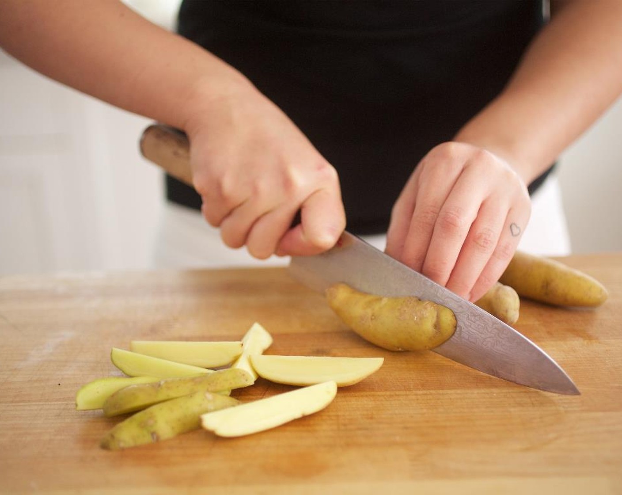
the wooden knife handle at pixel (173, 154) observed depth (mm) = 634
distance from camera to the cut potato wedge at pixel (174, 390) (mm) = 487
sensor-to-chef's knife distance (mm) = 559
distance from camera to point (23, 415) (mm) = 498
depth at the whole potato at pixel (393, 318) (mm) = 542
